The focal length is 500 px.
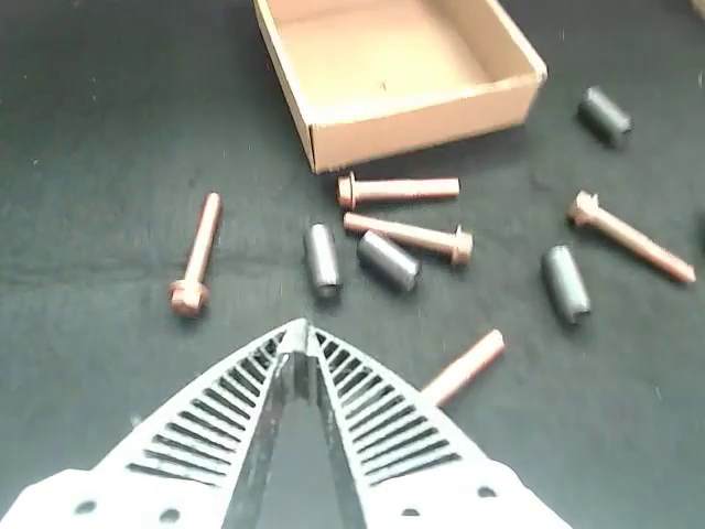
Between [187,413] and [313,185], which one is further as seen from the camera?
[313,185]

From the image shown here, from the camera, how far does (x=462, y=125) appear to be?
0.310 m

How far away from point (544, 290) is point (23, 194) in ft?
0.986

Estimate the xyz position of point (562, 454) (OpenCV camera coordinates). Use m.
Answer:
(0.102, 0.092, 0.234)

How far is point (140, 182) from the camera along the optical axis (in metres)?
0.299

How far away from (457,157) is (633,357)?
5.91 inches

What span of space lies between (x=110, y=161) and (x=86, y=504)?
0.902 feet

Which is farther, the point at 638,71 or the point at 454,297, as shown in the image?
the point at 638,71

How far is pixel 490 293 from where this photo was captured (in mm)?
272

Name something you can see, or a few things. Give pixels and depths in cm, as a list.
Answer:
- sleeve [322,259]: 26.2 cm

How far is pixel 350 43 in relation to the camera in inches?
14.09

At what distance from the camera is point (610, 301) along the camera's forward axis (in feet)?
0.893

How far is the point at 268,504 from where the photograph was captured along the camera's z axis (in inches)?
8.63

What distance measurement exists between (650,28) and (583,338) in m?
0.274

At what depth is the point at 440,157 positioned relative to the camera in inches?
12.45

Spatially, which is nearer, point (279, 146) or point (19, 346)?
point (19, 346)

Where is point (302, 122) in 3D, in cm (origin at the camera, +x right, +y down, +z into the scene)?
(-2.3, -7.7, 28.8)

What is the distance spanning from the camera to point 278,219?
11.41 inches
